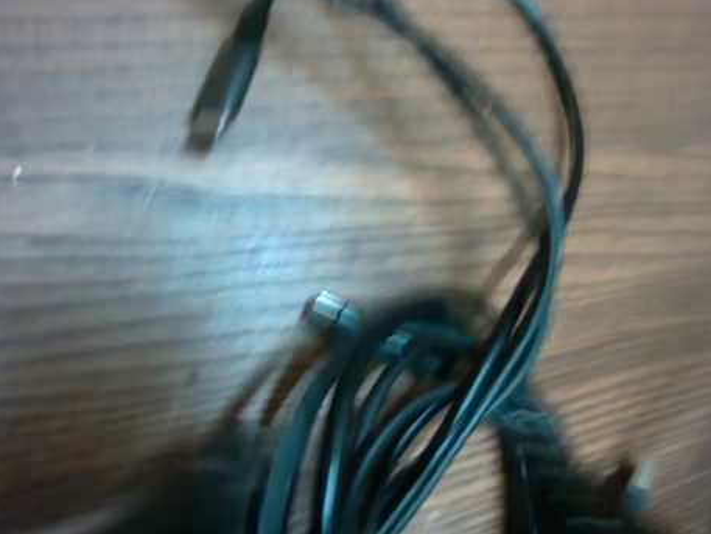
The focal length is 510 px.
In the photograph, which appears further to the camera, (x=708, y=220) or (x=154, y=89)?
(x=708, y=220)

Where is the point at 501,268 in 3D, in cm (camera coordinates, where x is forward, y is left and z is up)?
(16.5, -4.9, -0.1)

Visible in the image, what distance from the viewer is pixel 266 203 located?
140mm

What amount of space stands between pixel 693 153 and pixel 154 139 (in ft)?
0.70

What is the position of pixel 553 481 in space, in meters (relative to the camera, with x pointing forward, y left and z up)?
(0.068, -0.028, -0.030)

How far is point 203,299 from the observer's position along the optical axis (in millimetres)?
131

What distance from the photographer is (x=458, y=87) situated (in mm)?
169

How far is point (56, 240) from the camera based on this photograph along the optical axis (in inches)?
4.80

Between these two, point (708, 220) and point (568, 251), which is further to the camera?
point (708, 220)

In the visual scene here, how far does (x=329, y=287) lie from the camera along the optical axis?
14.3cm

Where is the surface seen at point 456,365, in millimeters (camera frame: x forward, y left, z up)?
(152, -31, -30)

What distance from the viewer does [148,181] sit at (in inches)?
5.14

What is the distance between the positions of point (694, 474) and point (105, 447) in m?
0.20

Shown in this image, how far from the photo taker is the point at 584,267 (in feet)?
0.58

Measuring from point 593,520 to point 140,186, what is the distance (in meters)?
0.12

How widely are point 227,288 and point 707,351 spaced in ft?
0.62

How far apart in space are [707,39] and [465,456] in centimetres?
22.4

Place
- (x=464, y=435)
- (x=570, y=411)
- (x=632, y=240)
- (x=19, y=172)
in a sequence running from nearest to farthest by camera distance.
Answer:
(x=19, y=172), (x=464, y=435), (x=570, y=411), (x=632, y=240)

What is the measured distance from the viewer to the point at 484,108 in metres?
0.17

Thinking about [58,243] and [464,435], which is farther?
[464,435]

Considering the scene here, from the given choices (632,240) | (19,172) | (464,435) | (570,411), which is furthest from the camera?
(632,240)

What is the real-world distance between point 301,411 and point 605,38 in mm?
188

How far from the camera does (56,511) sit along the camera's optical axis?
11.4 centimetres
